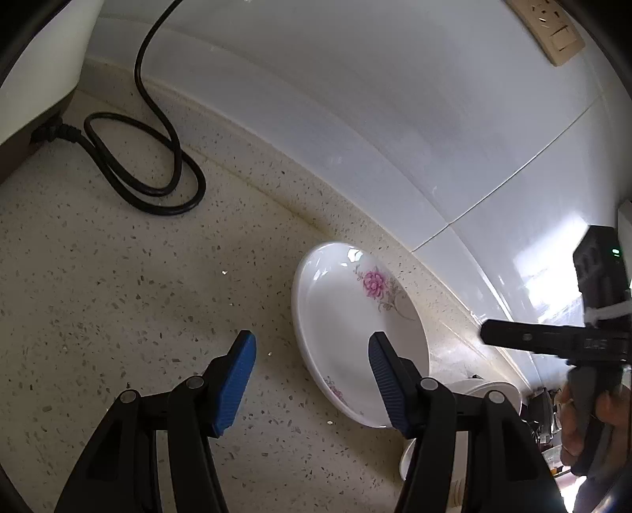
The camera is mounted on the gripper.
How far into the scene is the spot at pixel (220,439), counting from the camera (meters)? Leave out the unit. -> 0.09
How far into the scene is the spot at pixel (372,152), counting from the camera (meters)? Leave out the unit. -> 0.19
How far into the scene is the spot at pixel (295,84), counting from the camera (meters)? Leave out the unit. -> 0.15
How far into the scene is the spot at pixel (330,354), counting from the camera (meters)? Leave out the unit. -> 0.16
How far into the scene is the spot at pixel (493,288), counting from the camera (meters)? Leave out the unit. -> 0.27
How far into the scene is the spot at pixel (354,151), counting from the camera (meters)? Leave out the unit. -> 0.19
